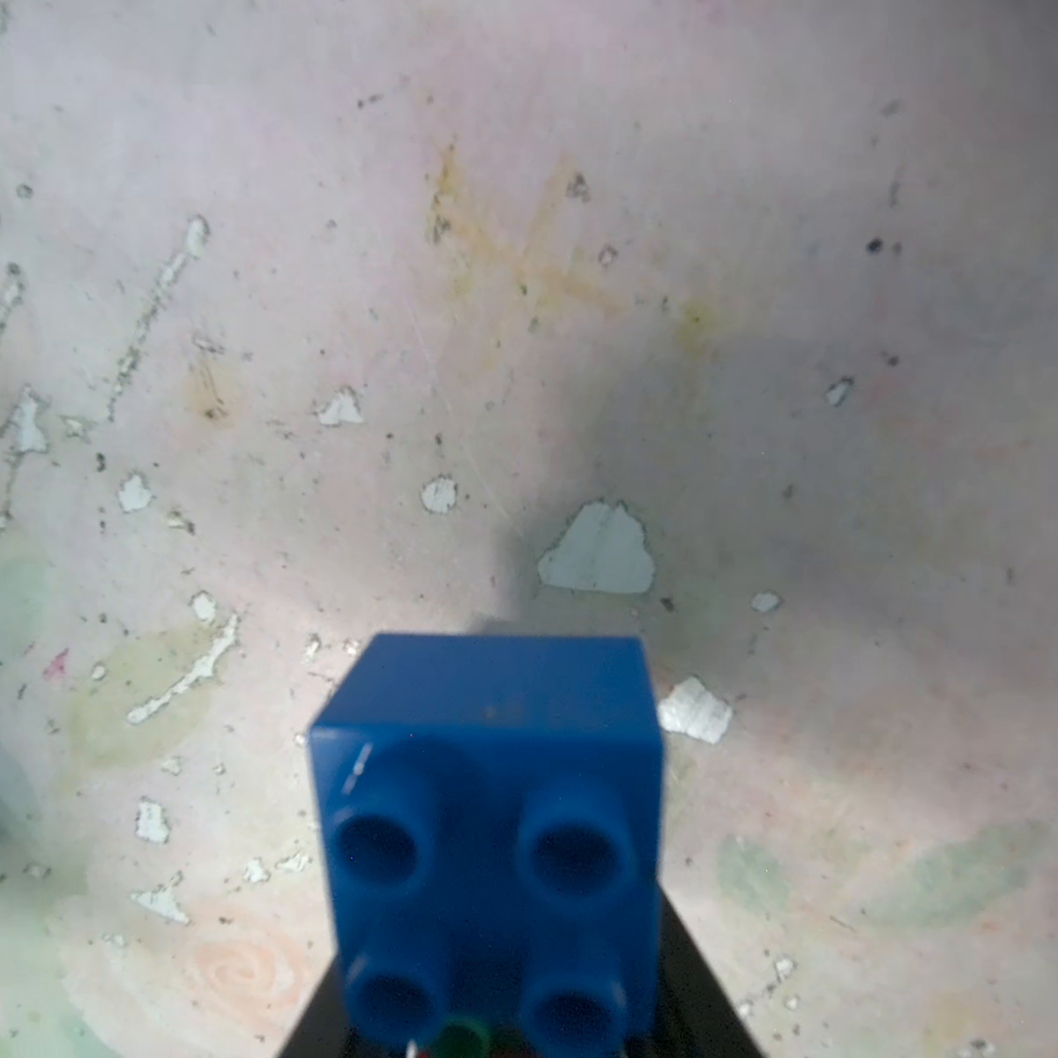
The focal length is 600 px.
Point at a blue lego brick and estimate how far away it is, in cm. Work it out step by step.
Position in the image: (502, 897)
Endpoints: (323, 843), (658, 849)
Size in pixels = √((658 - 323)² + (849 - 843)²) = 335 px
True size ≈ 3.2 cm
Depth = focal length × true size / size in pixels = 600 × 3.2 / 335 = 5.7 cm
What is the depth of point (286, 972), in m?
0.155
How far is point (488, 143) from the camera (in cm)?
9.7
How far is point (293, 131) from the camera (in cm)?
10.1
